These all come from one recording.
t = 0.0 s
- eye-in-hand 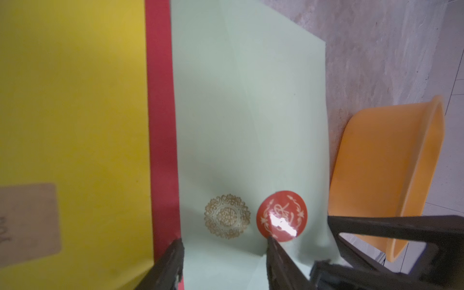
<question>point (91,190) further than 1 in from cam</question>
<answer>yes</answer>
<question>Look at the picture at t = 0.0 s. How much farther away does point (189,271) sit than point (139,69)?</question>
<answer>Depth difference is 1.1 in.</answer>
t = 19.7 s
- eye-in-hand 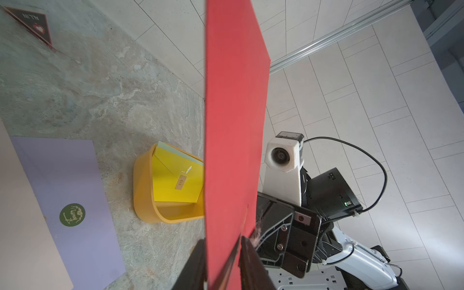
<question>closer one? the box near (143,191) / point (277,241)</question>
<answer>point (277,241)</answer>
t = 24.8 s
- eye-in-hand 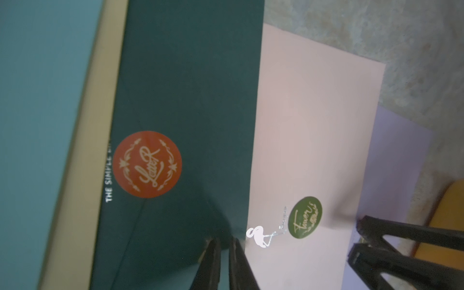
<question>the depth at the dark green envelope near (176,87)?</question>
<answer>2.9 in, roughly.</answer>
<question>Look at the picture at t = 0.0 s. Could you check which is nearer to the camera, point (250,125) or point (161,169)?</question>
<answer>Looks like point (161,169).</answer>
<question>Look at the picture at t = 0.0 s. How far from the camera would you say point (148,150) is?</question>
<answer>Point (148,150) sits about 3.0 in away.</answer>
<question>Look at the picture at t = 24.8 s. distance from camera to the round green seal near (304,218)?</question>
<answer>Maybe 4.6 in.</answer>
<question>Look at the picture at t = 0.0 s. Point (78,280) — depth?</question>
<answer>About 2.7 in from the camera.</answer>
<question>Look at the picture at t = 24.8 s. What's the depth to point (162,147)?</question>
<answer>3.0 in, roughly.</answer>
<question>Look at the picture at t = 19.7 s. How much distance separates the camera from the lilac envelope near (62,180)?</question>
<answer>It's about 9.0 in away.</answer>
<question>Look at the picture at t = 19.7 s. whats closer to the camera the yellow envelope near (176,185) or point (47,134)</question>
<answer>Point (47,134), I think.</answer>
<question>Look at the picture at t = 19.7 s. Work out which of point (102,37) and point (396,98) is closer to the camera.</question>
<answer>point (102,37)</answer>
